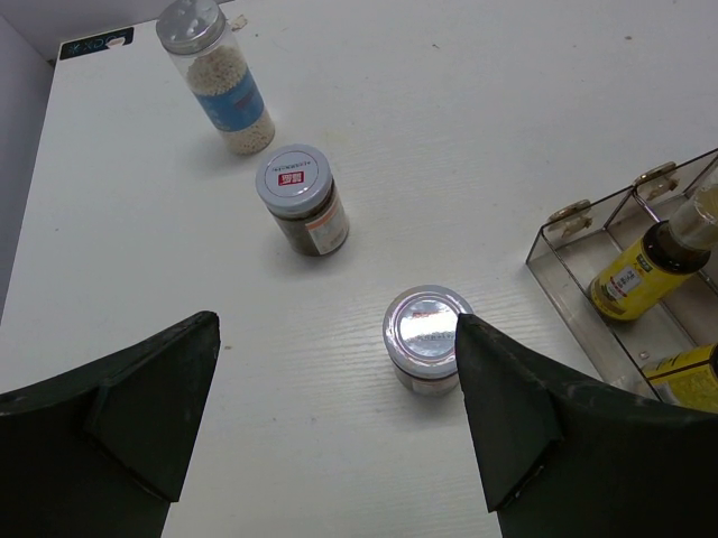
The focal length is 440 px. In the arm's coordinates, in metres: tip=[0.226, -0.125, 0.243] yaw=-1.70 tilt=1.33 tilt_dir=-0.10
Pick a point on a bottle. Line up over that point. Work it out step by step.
Bottle: at (671, 251)
Where the gripper would land: (377, 415)
Error right in the picture ≈ 0.183 m
Error up in the picture ≈ 0.074 m
Picture right, in the arm's axes = (cos(yaw), sin(yaw)) = (cos(-1.70), sin(-1.70)) = (-0.129, -0.992)
Picture up, in the arm's axes = (-sin(yaw), cos(yaw)) = (0.992, -0.129)
Move = error right × picture right + error up × picture up = 0.183 × (-0.129, -0.992) + 0.074 × (0.992, -0.129) = (0.050, -0.191) m
New position = tip + move = (0.226, -0.125) + (0.050, -0.191) = (0.276, -0.316) m
Distance to move = √(0.050² + (-0.191)²) = 0.197 m
Already lined up (within 0.02 m)? 0.197 ≥ 0.02, so no
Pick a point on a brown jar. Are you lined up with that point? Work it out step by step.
Brown jar: at (295, 179)
Where the gripper would land: (377, 415)
Error right in the picture ≈ -0.056 m
Error up in the picture ≈ 0.167 m
Picture right, in the arm's axes = (cos(yaw), sin(yaw)) = (cos(-1.70), sin(-1.70)) = (-0.129, -0.992)
Picture up, in the arm's axes = (-sin(yaw), cos(yaw)) = (0.992, -0.129)
Move = error right × picture right + error up × picture up = -0.056 × (-0.129, -0.992) + 0.167 × (0.992, -0.129) = (0.173, 0.034) m
New position = tip + move = (0.226, -0.125) + (0.173, 0.034) = (0.399, -0.091) m
Distance to move = √(0.173² + 0.034²) = 0.176 m
Lined up (within 0.02 m)? 0.176 ≥ 0.02, so no
